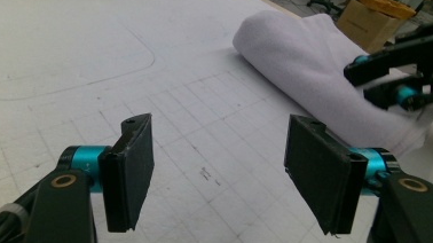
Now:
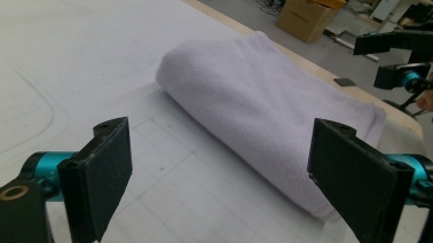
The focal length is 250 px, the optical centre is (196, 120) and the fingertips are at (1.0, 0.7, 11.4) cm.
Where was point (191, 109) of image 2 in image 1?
[263, 65]
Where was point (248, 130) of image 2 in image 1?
[314, 81]
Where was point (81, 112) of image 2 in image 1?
[174, 59]
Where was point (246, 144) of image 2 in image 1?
[311, 92]
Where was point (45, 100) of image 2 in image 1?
[147, 48]
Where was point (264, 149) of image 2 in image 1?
[327, 96]
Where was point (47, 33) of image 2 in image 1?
[144, 5]
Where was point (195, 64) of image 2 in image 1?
[270, 28]
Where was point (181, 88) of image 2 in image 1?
[256, 47]
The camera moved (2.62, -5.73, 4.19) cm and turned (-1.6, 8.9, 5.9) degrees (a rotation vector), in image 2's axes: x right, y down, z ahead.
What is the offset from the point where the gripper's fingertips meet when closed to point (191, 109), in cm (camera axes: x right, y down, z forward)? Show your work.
In image 1: (263, 65)
Lens distortion: small
With the camera's turn undone = (263, 65) rotated by (1.6, -8.9, -5.9) degrees = (217, 55)
Shift in y = 55 - 109 = -54 px
Pixels from centre = 55 - 120 = -65 px
Depth = (focal length · move down - pixels from centre · move ahead) / shift = (250 · (-5.73) - (-65) · 4.19) / (-54) = (-1432.5 - (-272.35)) / (-54) = -1160.15 / (-54) = 21.5 cm
Right of the camera = (x - centre x) · depth / focal length = (191 - 196) · 21.5 / 250 = -0.4 cm
Down from the camera = (y - centre y) · depth / focal length = (109 - 120) · 21.5 / 250 = -0.9 cm
From the fingertips = (right, down, depth) - fingertips = (-0.4, -0.9, 21.5) - (1.0, 0.7, 11.4) = (-1.4, -1.6, 10.1) cm
Would the fingertips close on that exact spot? no
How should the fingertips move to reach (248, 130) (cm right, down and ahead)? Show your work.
In image 1: (314, 81)
Lens distortion: small
With the camera's turn undone = (314, 81) rotated by (1.6, -8.9, -5.9) degrees = (265, 67)
Shift in y = 67 - 130 = -63 px
Pixels from centre = 67 - 120 = -53 px
Depth = (focal length · move down - pixels from centre · move ahead) / shift = (250 · (-5.73) - (-53) · 4.19) / (-63) = (-1432.5 - (-222.07)) / (-63) = -1210.43 / (-63) = 19.2 cm
Right of the camera = (x - centre x) · depth / focal length = (248 - 196) · 19.2 / 250 = 4.0 cm
Down from the camera = (y - centre y) · depth / focal length = (130 - 120) · 19.2 / 250 = 0.8 cm
From the fingertips = (right, down, depth) - fingertips = (4.0, 0.8, 19.2) - (1.0, 0.7, 11.4) = (3.0, 0.1, 7.8) cm
Would the fingertips close on that exact spot? no
